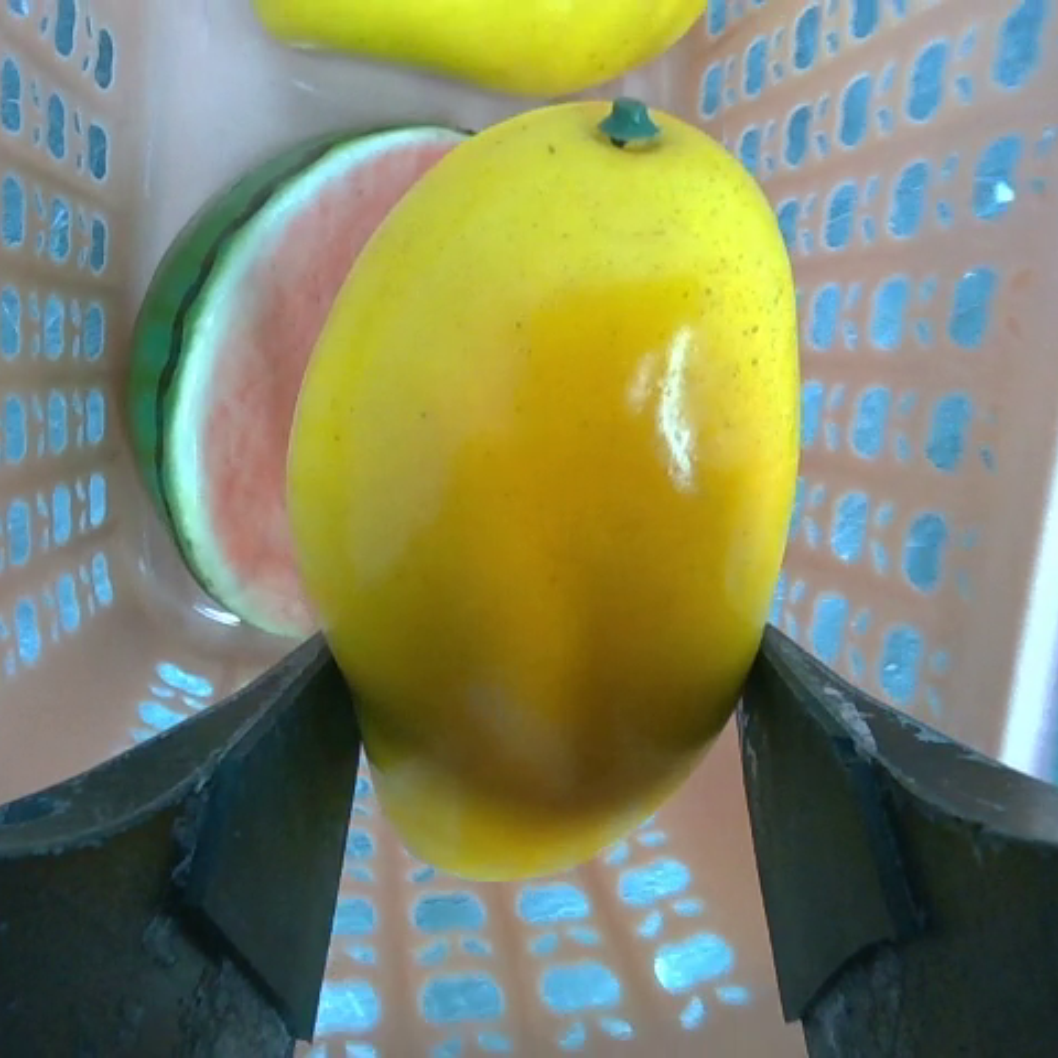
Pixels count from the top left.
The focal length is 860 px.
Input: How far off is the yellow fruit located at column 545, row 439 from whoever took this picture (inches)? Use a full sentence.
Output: The yellow fruit located at column 545, row 439 appears at a camera distance of 4 inches.
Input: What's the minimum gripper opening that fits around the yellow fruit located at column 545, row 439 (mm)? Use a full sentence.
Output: The real-world width of the yellow fruit located at column 545, row 439 is close to 63 millimeters.
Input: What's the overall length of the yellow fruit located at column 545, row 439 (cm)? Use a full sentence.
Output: The physical length of the yellow fruit located at column 545, row 439 comes to roughly 10 centimeters.
